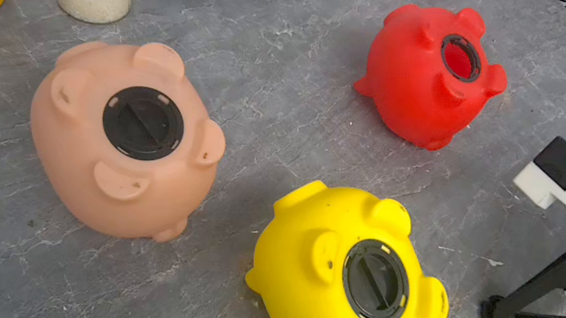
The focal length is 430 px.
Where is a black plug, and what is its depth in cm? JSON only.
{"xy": [142, 123], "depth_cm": 24.6}
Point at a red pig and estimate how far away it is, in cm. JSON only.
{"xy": [411, 89], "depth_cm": 36.2}
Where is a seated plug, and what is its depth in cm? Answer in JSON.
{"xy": [373, 284], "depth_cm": 24.7}
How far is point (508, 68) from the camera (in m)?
0.545
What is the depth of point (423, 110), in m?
0.365
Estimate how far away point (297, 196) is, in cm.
26.9
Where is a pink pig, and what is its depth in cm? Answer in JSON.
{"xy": [77, 169], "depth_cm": 23.1}
